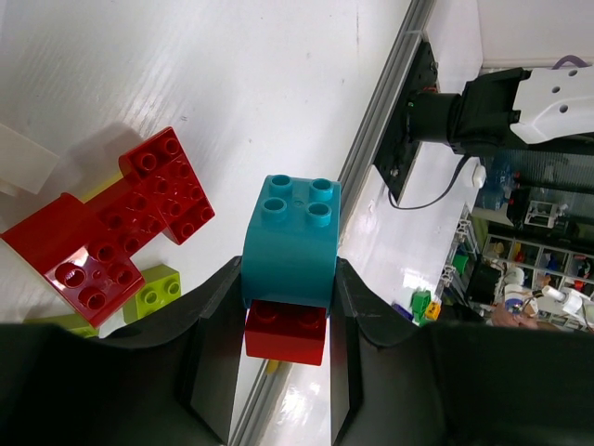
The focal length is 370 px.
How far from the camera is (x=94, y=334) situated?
0.660 ft

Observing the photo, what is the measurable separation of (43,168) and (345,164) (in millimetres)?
307

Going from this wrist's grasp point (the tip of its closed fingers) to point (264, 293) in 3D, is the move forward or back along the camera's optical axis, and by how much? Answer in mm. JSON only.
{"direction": "back", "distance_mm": 22}

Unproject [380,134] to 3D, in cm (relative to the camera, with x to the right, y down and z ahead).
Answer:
(9.8, -10.9, 43.2)

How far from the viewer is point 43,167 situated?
6.06 inches

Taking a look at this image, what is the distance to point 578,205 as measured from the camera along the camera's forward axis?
4048mm

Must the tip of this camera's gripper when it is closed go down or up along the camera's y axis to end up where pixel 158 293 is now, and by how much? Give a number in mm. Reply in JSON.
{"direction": "down", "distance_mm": 25}

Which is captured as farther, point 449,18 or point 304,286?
point 449,18

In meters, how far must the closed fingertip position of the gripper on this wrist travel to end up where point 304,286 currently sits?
0.03

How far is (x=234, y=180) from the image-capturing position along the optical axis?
282 millimetres

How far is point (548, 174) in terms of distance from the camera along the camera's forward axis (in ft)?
13.23

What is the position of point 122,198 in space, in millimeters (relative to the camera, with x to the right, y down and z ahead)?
(-89, -14, 186)

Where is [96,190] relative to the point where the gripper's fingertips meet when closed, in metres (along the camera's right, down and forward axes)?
(-0.106, -0.036, 0.053)

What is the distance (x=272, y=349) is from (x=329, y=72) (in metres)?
0.28

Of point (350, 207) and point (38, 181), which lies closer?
point (38, 181)

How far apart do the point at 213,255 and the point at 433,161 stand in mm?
483

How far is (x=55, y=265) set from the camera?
150 mm

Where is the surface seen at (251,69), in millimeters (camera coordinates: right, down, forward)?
(-34, -117, 270)

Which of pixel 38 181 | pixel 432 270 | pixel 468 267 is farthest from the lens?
pixel 468 267

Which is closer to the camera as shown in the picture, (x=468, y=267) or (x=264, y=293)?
(x=264, y=293)

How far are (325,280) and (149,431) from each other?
0.234ft

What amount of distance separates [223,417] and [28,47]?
181 millimetres

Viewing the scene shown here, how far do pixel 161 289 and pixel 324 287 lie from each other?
0.469 ft

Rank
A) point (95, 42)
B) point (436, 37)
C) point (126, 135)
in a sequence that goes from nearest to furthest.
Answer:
1. point (95, 42)
2. point (126, 135)
3. point (436, 37)

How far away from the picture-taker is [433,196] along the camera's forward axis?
0.67m

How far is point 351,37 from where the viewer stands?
0.36 m

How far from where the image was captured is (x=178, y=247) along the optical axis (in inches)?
10.01
